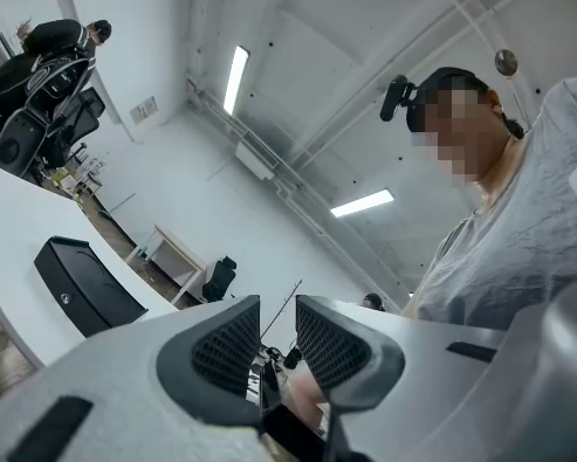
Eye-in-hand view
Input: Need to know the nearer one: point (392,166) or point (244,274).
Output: point (392,166)
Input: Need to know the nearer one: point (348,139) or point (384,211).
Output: point (348,139)
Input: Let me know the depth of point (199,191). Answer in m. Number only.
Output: 2.93
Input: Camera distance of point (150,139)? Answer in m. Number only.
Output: 2.56
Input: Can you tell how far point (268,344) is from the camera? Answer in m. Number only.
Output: 3.11
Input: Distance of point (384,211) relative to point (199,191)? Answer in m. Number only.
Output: 3.40
